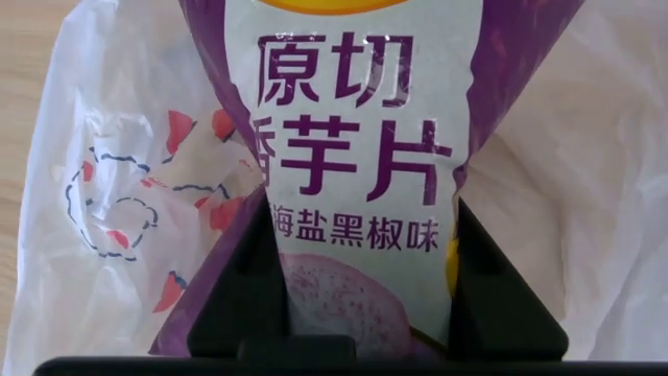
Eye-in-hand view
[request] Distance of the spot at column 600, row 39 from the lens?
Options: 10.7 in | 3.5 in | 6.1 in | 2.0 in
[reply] 6.1 in
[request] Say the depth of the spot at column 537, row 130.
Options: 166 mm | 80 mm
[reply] 166 mm
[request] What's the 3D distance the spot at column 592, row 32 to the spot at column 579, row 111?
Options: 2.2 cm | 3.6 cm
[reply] 3.6 cm
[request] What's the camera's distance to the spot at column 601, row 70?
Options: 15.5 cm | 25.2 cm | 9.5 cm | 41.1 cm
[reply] 15.5 cm
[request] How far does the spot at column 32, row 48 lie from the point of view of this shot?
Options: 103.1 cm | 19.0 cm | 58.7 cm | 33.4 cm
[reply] 33.4 cm
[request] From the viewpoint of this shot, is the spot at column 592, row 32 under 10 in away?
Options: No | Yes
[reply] Yes
